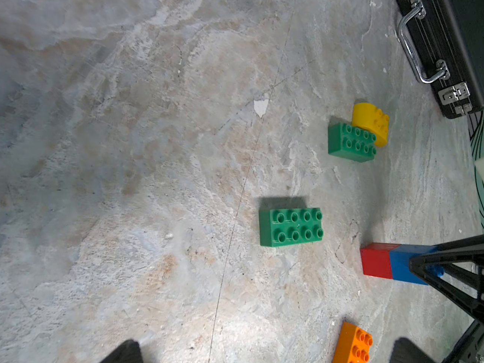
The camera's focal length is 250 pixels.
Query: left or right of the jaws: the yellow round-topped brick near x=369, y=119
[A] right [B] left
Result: [A] right
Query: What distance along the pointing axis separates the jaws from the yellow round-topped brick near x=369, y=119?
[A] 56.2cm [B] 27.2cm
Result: [B] 27.2cm
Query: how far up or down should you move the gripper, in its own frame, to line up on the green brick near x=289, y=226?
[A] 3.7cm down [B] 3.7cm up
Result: [A] 3.7cm down
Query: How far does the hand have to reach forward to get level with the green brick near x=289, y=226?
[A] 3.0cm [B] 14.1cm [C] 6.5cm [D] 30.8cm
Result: [B] 14.1cm
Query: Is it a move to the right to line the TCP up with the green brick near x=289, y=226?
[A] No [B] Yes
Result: [B] Yes
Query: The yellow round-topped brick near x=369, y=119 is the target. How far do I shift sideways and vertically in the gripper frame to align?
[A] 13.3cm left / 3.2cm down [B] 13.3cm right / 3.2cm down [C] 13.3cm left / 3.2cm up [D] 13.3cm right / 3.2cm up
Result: [D] 13.3cm right / 3.2cm up
